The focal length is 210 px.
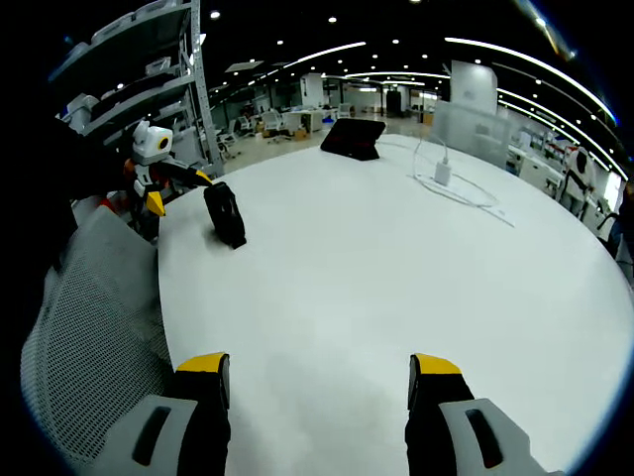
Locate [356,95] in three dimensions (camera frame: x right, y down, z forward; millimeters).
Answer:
(1045, -4317, 4572)

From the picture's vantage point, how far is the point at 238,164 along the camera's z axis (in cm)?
277.3

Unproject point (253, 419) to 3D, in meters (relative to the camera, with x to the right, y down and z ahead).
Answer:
(-0.054, 0.140, 0.128)

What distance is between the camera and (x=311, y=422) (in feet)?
0.416

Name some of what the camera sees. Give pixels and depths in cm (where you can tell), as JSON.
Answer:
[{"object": "mesh chair", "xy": [94, 328]}, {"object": "tape measure", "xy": [226, 215], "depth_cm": 29.9}]

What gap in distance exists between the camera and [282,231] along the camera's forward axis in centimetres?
31.5

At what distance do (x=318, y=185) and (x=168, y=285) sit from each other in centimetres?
33.5

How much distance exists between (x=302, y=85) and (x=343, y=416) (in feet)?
19.983

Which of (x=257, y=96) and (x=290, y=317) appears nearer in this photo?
(x=290, y=317)

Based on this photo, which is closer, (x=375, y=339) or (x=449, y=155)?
(x=375, y=339)

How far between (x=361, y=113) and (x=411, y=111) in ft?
4.592

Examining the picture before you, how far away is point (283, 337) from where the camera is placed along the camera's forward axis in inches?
7.42

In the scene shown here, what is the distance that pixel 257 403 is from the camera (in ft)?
0.460

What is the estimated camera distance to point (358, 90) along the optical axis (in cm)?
450.0

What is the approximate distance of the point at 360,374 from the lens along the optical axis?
0.511 ft

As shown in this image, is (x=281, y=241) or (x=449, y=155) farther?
(x=449, y=155)

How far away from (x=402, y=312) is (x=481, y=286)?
0.394ft

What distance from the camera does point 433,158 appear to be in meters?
0.549
